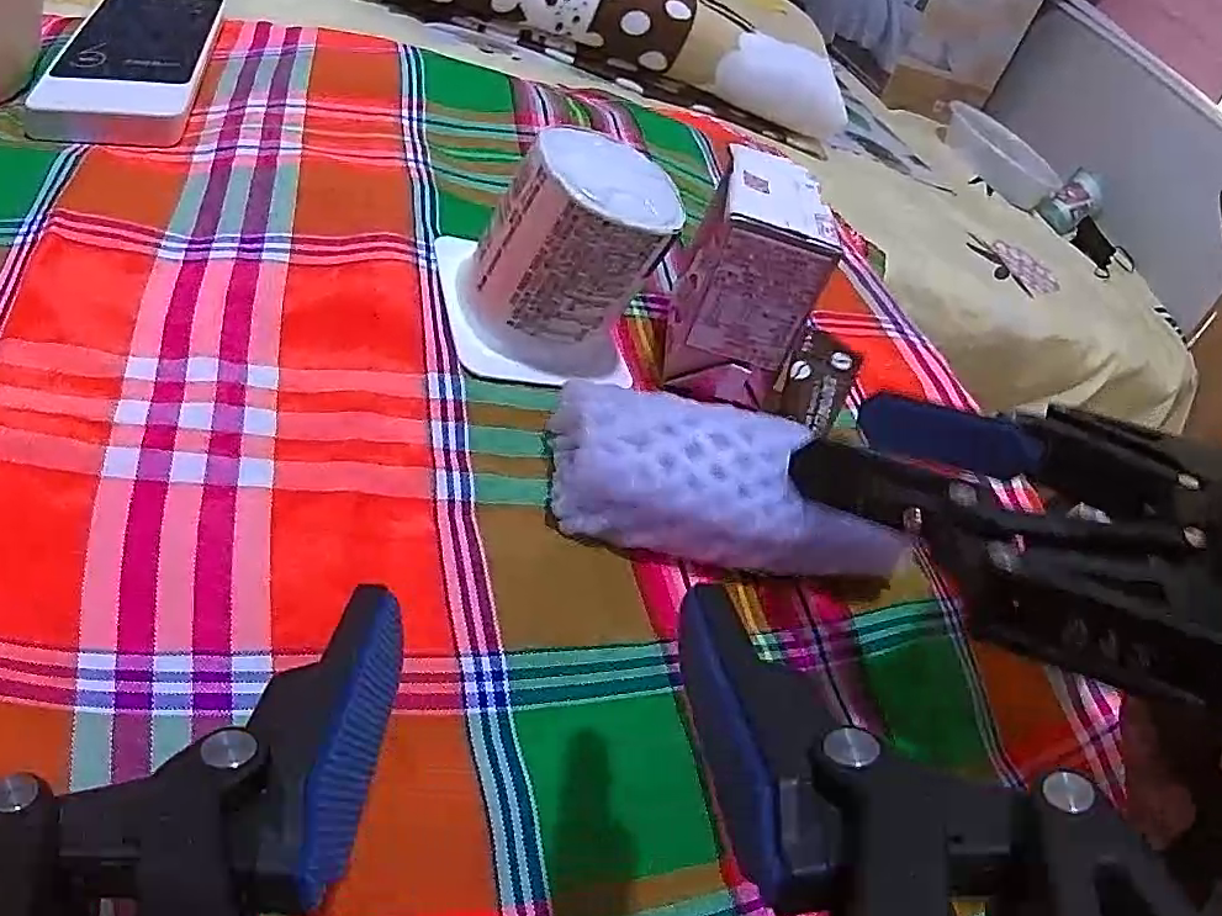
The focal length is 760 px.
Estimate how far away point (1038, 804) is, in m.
0.061
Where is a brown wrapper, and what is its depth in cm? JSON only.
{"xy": [821, 381], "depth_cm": 22.8}
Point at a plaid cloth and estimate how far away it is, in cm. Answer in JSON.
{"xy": [63, 467], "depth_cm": 15.3}
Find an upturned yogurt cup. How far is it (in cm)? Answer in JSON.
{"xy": [569, 258], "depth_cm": 20.4}
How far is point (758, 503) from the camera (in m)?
0.190
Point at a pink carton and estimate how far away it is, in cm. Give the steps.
Location: (747, 282)
Endpoints: (690, 254), (814, 309)
Span in the image = √((814 - 690)² + (309 - 254)²) = 136 px
True span ≈ 4.2 cm
Depth = focal length · true span / span in the image = 760 · 4.2 / 136 = 23.5 cm
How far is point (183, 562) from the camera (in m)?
0.151
